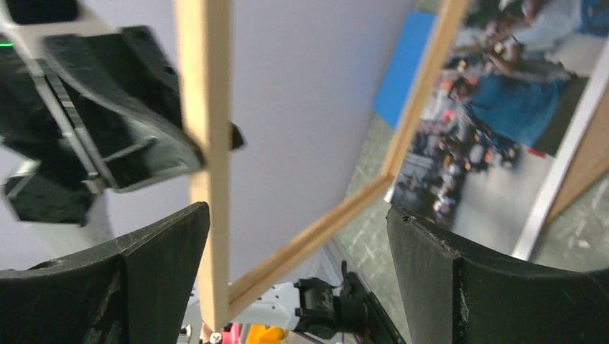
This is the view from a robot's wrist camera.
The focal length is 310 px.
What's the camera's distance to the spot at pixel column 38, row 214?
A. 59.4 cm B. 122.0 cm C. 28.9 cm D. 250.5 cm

C

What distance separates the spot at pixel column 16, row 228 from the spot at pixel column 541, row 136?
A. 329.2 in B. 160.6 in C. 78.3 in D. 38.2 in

D

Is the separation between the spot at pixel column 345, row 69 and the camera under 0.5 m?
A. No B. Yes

A

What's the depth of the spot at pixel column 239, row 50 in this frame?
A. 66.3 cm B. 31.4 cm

A

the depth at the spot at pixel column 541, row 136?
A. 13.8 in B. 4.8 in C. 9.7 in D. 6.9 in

A

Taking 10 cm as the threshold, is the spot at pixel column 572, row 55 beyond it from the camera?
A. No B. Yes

B

